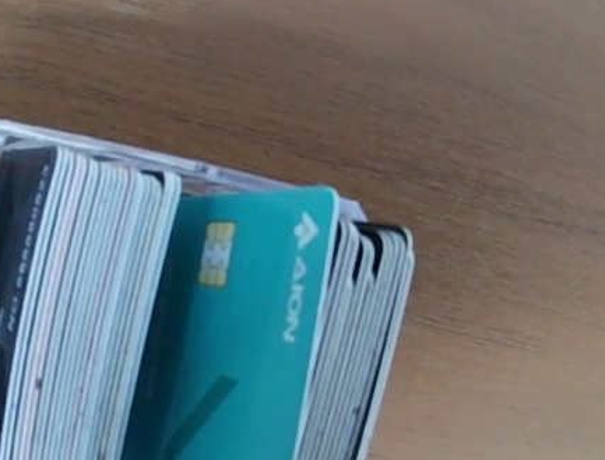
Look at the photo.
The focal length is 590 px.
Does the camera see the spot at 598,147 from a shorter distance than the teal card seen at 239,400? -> no
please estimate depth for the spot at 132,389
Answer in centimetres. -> The camera is 8.9 centimetres from the spot at 132,389.
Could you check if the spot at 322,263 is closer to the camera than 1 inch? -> no
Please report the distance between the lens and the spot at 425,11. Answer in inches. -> Estimated at 6.6 inches.
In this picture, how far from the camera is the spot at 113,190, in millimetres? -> Somewhere near 85 millimetres.
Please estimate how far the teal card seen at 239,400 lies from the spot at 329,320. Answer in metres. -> Roughly 0.019 metres.
